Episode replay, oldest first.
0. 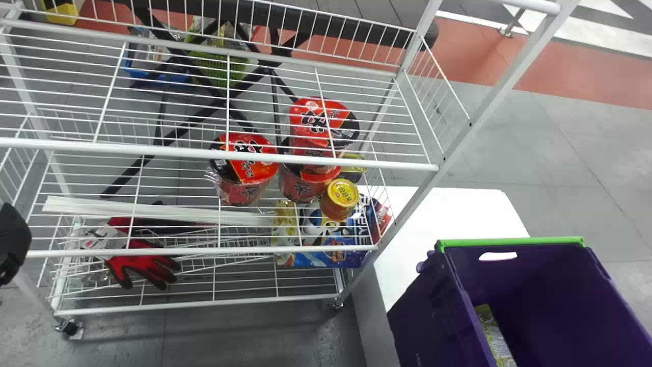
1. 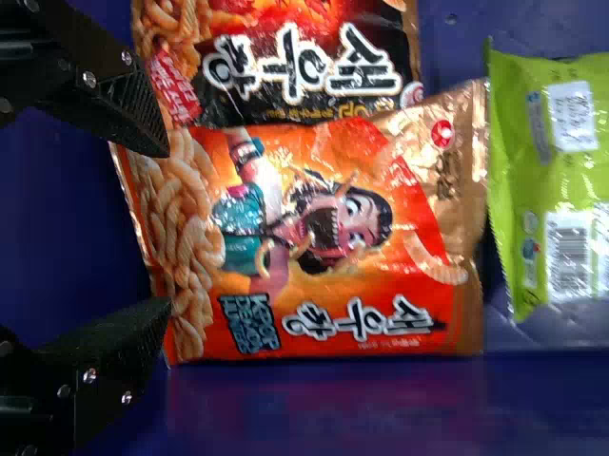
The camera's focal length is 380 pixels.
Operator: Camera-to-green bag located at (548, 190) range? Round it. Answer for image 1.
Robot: 20 centimeters
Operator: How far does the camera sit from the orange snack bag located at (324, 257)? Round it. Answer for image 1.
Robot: 21 centimeters
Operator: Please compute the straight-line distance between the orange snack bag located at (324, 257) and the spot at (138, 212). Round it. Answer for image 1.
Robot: 12 centimeters
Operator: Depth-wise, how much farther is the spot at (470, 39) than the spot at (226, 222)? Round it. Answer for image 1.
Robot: 5 centimeters
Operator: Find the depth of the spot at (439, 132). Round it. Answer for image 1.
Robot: 20 centimeters
